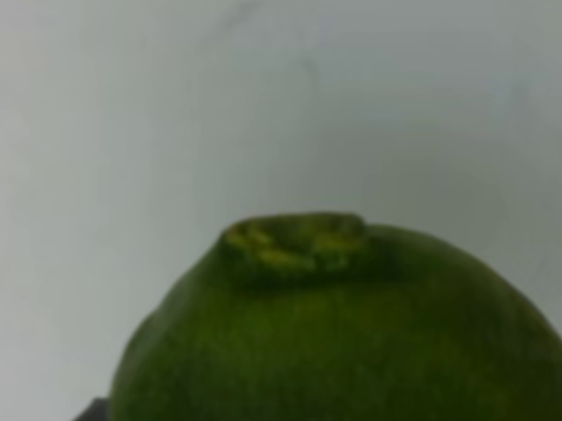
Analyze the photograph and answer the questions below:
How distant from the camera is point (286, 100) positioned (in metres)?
0.179

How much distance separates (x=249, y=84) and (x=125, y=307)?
0.059 meters

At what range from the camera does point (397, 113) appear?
0.589 ft

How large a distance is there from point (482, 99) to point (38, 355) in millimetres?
117

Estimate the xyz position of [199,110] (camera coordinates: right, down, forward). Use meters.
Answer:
(-0.018, -0.022, 0.180)

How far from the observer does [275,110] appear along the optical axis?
180 millimetres

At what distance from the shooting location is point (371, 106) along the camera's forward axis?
179mm

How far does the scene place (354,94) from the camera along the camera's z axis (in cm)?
17.9

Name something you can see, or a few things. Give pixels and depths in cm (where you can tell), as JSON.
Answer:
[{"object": "green mango-like fruit", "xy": [352, 401]}, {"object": "white table", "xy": [293, 49], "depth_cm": 17.7}]

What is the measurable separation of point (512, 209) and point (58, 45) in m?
0.106

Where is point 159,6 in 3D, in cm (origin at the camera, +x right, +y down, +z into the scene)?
(-2.6, -4.3, 17.6)

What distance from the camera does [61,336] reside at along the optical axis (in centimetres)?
19.2

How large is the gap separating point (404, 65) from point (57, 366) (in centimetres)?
10.5

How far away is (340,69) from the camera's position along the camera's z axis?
0.584ft

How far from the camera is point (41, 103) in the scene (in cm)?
18.0
